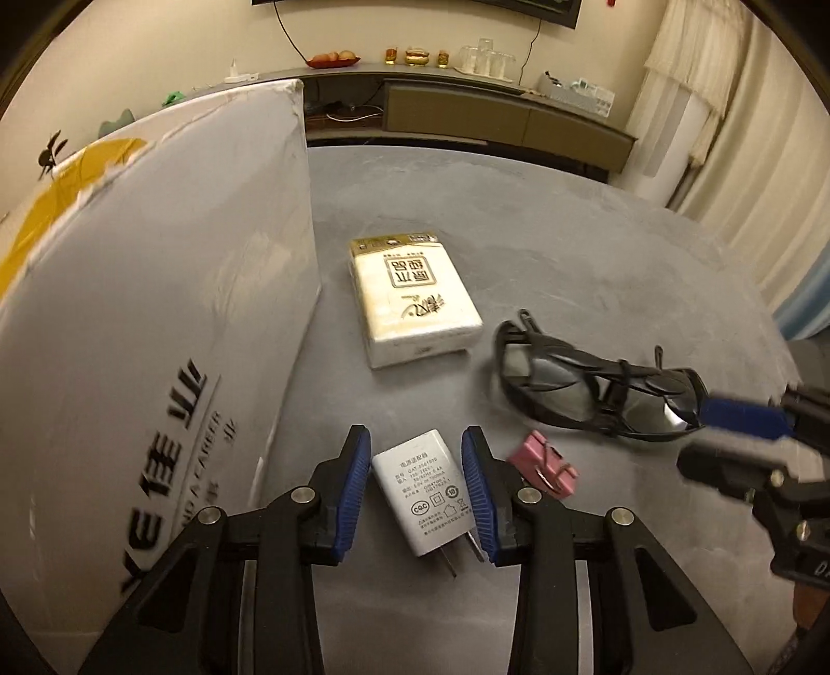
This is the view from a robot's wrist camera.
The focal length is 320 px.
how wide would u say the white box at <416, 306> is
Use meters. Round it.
0.05 meters, roughly.
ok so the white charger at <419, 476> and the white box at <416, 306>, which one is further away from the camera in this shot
The white box is more distant.
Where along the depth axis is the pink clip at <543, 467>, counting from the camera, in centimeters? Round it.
The depth is 13 centimeters.
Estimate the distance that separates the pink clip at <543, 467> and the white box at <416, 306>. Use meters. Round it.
I get 0.09 meters.
